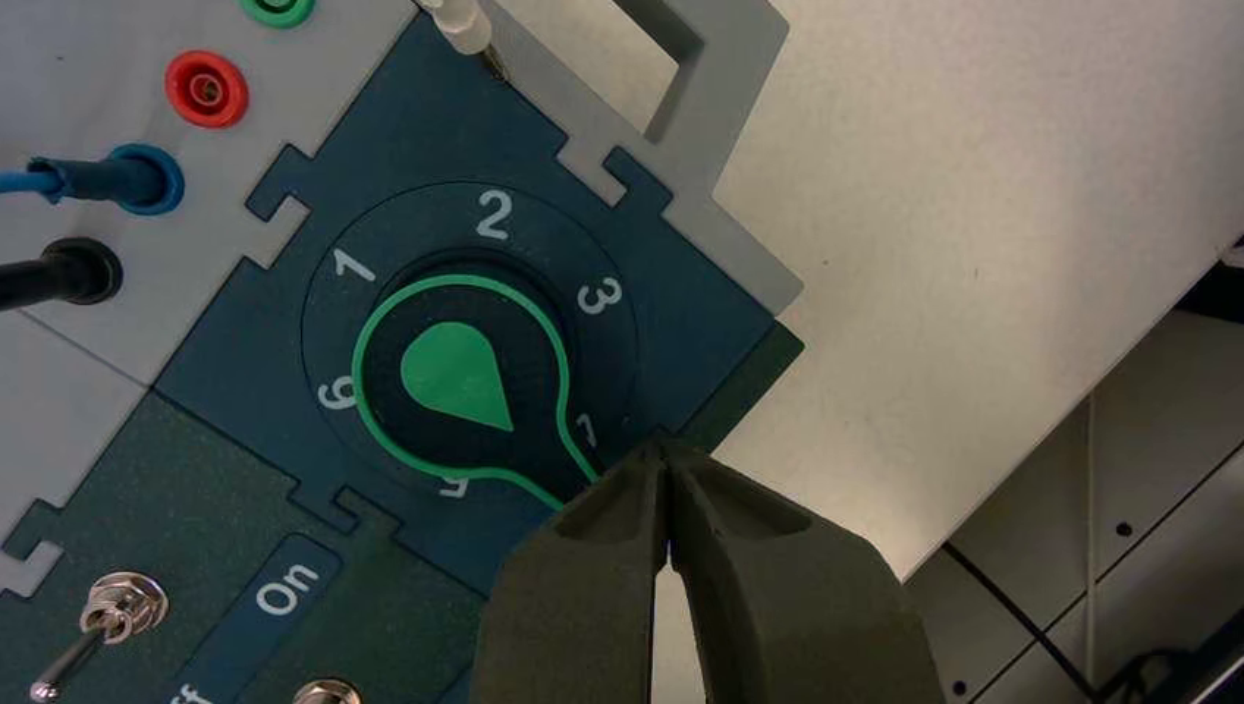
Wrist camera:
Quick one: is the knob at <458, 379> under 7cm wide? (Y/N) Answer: Y
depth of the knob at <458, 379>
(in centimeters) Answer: I'd say 12.5cm.
